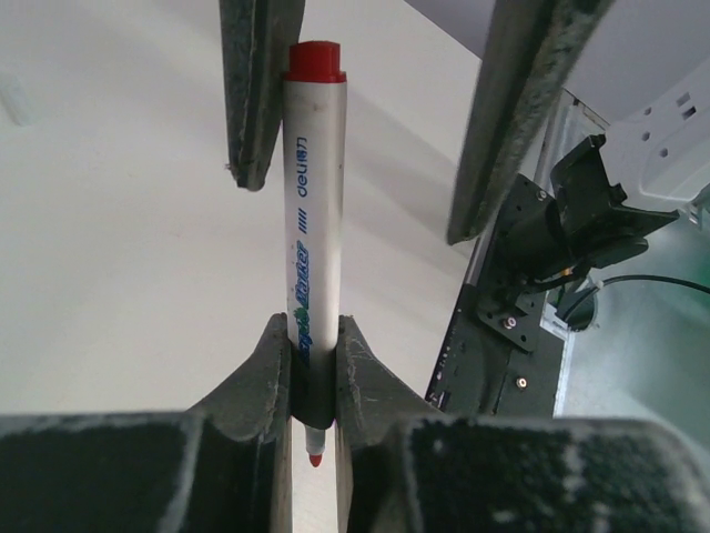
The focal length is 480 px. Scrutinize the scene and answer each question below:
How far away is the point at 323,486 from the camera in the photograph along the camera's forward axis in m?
0.324

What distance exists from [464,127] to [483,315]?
0.229m

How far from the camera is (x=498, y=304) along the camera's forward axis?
44.8cm

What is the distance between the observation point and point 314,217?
3.88 inches

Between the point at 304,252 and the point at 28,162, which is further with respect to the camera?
the point at 28,162

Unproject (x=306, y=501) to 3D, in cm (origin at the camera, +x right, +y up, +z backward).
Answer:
(-3.3, -15.7, -31.6)

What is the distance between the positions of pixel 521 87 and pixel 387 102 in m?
0.453

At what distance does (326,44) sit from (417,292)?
35.0 cm

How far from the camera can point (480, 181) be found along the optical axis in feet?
0.279

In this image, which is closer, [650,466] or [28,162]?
[650,466]

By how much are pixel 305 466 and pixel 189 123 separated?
28.3cm

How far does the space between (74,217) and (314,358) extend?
28.0 centimetres

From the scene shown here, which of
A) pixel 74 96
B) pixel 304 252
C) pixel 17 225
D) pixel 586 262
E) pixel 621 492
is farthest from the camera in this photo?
pixel 586 262

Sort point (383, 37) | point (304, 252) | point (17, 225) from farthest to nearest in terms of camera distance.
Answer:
point (383, 37)
point (17, 225)
point (304, 252)

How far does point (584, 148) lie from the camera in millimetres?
386

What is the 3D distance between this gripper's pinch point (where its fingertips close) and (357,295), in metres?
0.248

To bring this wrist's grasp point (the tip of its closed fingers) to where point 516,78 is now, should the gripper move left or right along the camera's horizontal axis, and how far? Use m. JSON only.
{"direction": "right", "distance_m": 0.037}

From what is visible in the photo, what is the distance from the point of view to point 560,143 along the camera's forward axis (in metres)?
0.611

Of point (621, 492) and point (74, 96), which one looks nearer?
point (621, 492)

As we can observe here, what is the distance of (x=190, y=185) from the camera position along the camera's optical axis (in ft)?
1.200

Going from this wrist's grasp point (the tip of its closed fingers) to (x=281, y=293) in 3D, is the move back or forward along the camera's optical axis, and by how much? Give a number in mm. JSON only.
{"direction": "forward", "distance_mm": 217}

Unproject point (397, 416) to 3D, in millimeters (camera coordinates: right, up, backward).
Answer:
(7, -24, -76)

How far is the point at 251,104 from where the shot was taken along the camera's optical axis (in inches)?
3.18

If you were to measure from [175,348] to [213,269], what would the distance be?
0.065 metres

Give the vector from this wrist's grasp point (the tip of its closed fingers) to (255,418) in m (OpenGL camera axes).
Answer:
(-0.003, -0.005, 0.076)

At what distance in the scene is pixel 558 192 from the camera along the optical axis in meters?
0.410

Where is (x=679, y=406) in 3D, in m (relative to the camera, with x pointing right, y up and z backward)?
(0.338, -0.147, -0.519)
